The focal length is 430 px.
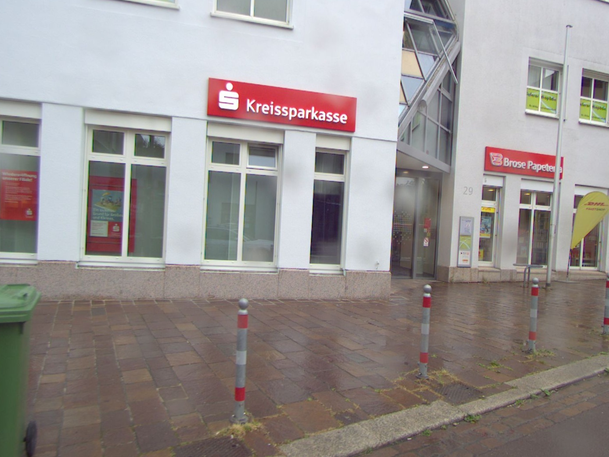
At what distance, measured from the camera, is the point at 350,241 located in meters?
8.78

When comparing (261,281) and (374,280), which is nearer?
(261,281)

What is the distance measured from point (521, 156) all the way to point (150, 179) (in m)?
10.6

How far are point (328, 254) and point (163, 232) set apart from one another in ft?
11.0

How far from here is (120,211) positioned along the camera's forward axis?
7.90 metres

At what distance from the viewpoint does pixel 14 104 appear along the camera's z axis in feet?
24.0

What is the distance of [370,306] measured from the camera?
8849mm

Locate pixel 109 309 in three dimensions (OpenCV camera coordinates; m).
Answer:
(-3.45, 1.37, 7.58)

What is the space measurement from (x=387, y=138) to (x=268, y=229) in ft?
9.95

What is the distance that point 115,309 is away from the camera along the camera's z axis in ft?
24.9

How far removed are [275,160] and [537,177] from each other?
9.10m

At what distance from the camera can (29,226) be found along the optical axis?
7.72 meters

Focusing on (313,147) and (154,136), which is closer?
(154,136)

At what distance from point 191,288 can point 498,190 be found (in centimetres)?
957

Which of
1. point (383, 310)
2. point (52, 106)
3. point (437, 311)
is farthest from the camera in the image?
point (437, 311)

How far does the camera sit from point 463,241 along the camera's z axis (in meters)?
12.3

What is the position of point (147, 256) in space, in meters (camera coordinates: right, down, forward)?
(-2.93, 0.51, 8.03)

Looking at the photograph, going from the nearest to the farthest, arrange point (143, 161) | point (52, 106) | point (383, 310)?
point (52, 106) < point (143, 161) < point (383, 310)

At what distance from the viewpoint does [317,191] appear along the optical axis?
8.77m

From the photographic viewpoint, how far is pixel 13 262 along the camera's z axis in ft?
23.8

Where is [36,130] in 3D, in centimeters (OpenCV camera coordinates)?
(-458, -160, 738)

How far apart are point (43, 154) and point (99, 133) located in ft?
3.48

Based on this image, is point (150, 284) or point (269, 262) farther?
point (269, 262)
